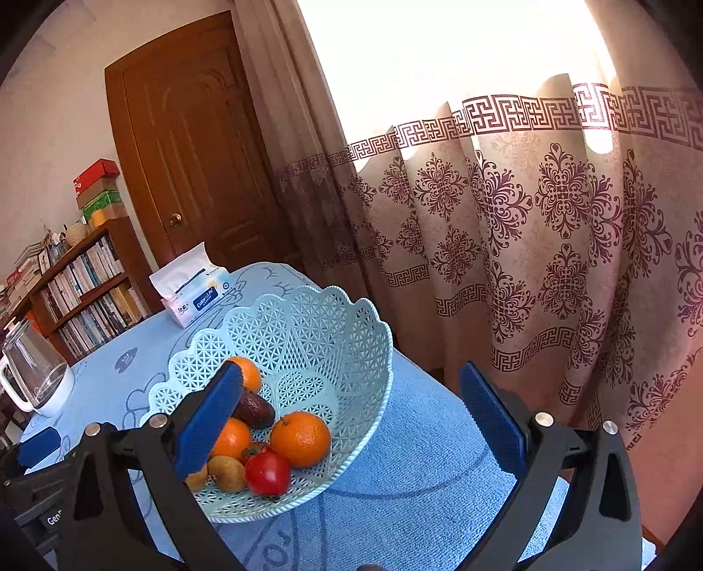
<question>distance camera point [306, 479]
Measure in metres.</question>
<answer>~0.134 meters</answer>
<question>Work out how far point [244, 409] is from point [532, 392]. Measure in metres.</question>
<answer>~0.561 meters</answer>
<question>For point [129, 297] and point [532, 392], how much farther from the camera is the first, in metres?</question>
<answer>~0.561 meters</answer>
